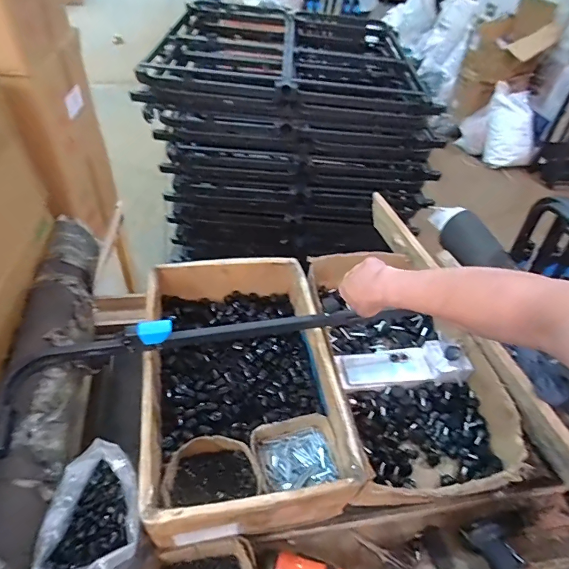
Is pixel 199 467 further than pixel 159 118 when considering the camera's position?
No

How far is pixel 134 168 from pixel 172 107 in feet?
2.953

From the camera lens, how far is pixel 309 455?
778 millimetres

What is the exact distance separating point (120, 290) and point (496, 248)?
120.4cm

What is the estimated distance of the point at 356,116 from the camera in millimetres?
1454

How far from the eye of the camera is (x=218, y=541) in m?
0.672

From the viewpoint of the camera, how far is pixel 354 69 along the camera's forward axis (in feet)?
5.940

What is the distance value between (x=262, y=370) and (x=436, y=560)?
488mm

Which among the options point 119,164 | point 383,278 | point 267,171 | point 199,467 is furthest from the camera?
point 119,164

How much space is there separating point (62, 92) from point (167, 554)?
38.59 inches

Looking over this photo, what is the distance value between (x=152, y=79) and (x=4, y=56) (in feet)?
2.178

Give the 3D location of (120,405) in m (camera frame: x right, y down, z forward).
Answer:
(-0.384, 0.282, 0.935)

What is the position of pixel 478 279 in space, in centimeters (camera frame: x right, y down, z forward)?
(23.6, -0.6, 48.4)

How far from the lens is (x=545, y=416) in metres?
0.740

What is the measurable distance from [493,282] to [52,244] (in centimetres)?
89.3

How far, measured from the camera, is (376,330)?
102.9cm

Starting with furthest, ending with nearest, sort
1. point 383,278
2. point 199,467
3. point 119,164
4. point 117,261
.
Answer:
point 119,164 → point 117,261 → point 199,467 → point 383,278

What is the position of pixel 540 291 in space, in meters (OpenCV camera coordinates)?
(0.275, 0.007, 0.429)

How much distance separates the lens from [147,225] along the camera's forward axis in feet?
7.895

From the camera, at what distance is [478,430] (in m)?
0.830

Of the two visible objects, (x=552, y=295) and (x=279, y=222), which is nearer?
(x=552, y=295)

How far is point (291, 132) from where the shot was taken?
146.4 centimetres

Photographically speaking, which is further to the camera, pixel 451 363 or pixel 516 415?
pixel 451 363
